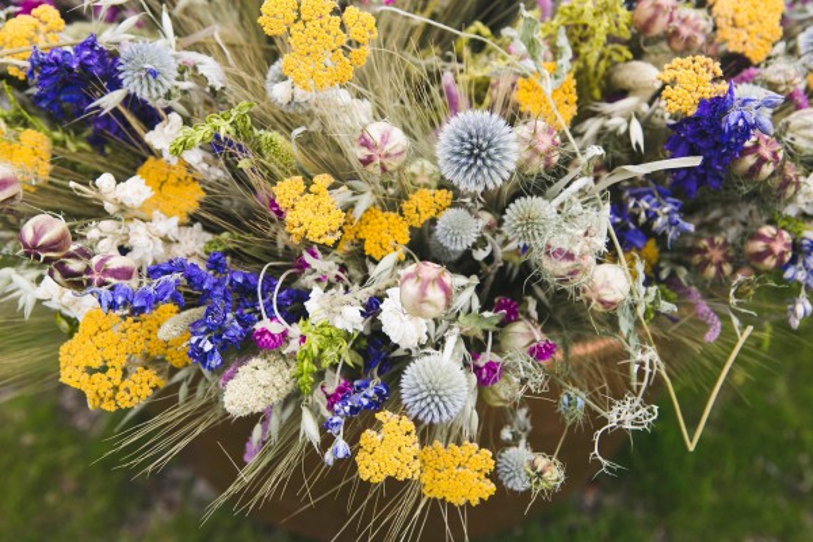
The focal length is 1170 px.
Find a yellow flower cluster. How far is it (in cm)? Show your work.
Pixel: (119, 357)
Edge pixels: (60, 378), (187, 332)
Size in pixels = sqrt((187 - 60)^2 + (378 - 332)^2) = 135 px
Actual size ≈ 6.6 cm
Distance = focal length * actual size / size in pixels = 1170 * 6.6 / 135 = 57.2 cm
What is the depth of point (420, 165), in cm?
58.5
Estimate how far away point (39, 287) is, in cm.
58.0
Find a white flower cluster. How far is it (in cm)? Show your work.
Pixel: (148, 239)
Edge pixels: (86, 235), (207, 240)
Size in pixels = sqrt((207 - 86)^2 + (240 - 235)^2) = 121 px
Actual size ≈ 6.1 cm
Distance = focal length * actual size / size in pixels = 1170 * 6.1 / 121 = 59.0 cm
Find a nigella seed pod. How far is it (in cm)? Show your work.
Pixel: (426, 290)
Edge pixels: (424, 262), (426, 317)
Size in pixels = sqrt((426 - 424)^2 + (317 - 262)^2) = 55 px
Actual size ≈ 2.5 cm
Distance = focal length * actual size / size in pixels = 1170 * 2.5 / 55 = 53.2 cm
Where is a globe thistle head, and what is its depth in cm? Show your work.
Pixel: (477, 151)
Edge pixels: (468, 191), (487, 111)
Size in pixels = sqrt((487 - 468)^2 + (191 - 111)^2) = 82 px
Actual size ≈ 3.9 cm
Distance = focal length * actual size / size in pixels = 1170 * 3.9 / 82 = 55.6 cm
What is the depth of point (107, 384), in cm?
56.6
